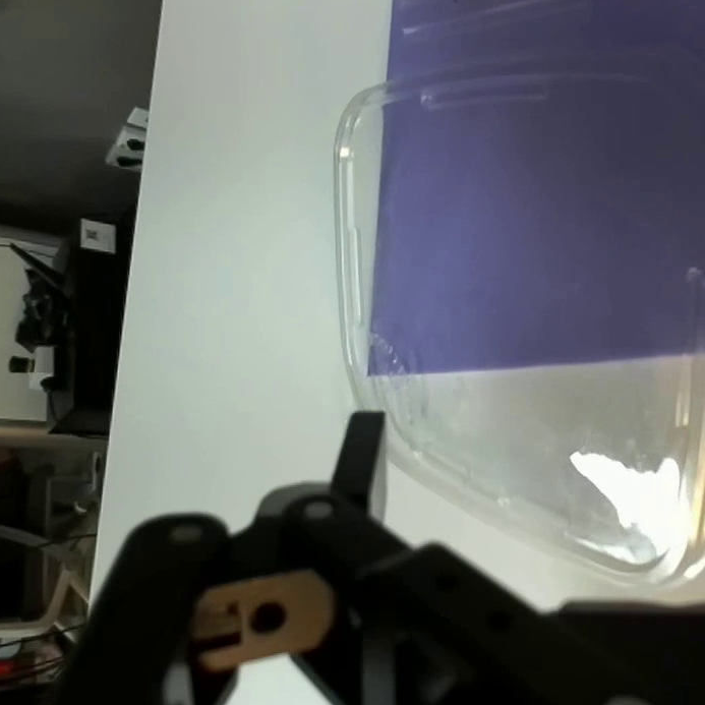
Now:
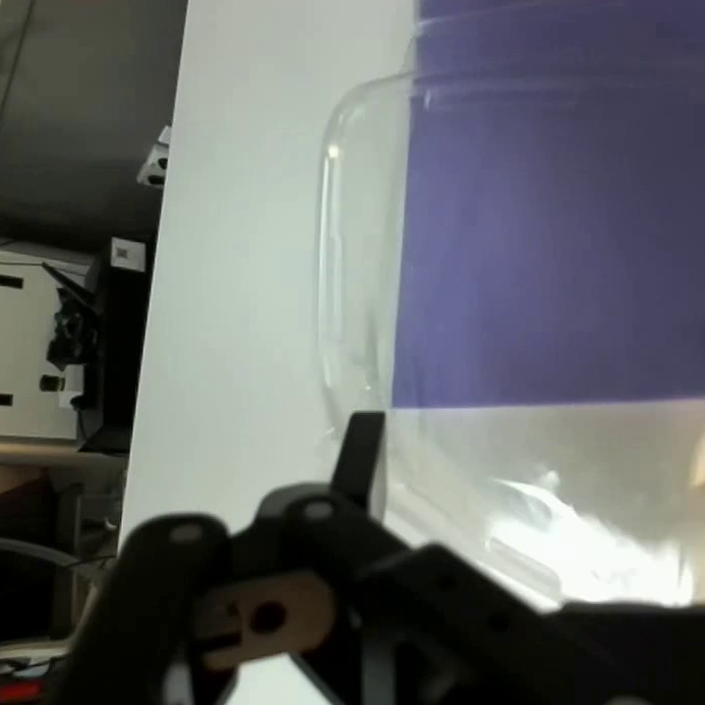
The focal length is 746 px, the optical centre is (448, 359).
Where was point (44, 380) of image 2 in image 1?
[13, 362]
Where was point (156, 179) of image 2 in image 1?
[125, 161]
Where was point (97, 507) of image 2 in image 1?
[67, 489]
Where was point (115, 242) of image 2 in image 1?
[84, 224]
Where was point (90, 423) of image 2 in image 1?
[60, 405]
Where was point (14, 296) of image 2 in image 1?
out of view
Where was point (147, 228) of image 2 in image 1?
[116, 210]
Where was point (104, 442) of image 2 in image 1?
[76, 423]
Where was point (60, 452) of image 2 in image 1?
[30, 433]
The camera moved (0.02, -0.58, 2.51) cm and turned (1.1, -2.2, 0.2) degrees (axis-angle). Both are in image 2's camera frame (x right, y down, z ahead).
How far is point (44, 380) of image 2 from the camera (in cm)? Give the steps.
Match in image 1: (13, 362)
Lens distortion: small
With the camera's turn undone = (13, 362) rotated by (-1.1, 2.2, -0.2) degrees = (50, 378)
Shift in x = 50 - 44 = 6 px, too small to triangulate
Depth by eye ~ 161.8 cm
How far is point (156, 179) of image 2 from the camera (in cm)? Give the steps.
Match in image 1: (125, 161)
Lens distortion: small
With the camera's turn undone = (125, 161) rotated by (-1.1, 2.2, -0.2) degrees = (159, 180)
Shift in x = 159 - 156 = 3 px, too small to triangulate
Depth by eye ~ 204.8 cm
